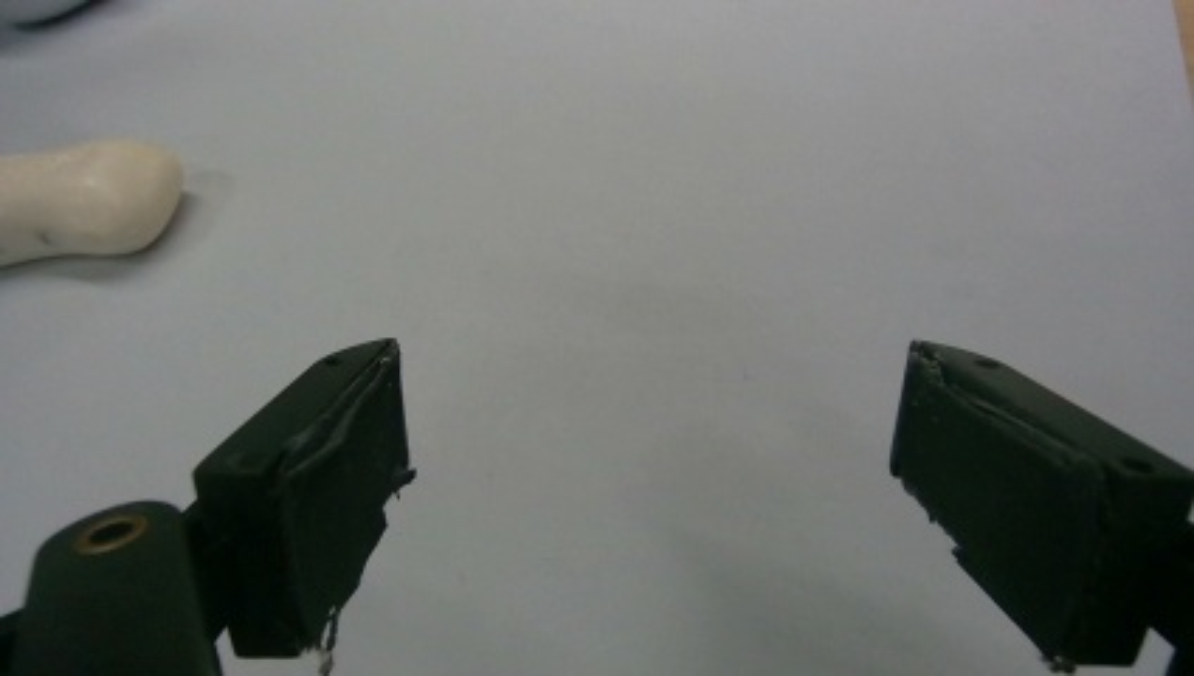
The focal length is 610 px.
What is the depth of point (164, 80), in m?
0.312
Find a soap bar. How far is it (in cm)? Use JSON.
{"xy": [88, 195], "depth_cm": 20.6}
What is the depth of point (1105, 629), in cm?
6.4
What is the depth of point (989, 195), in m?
0.203
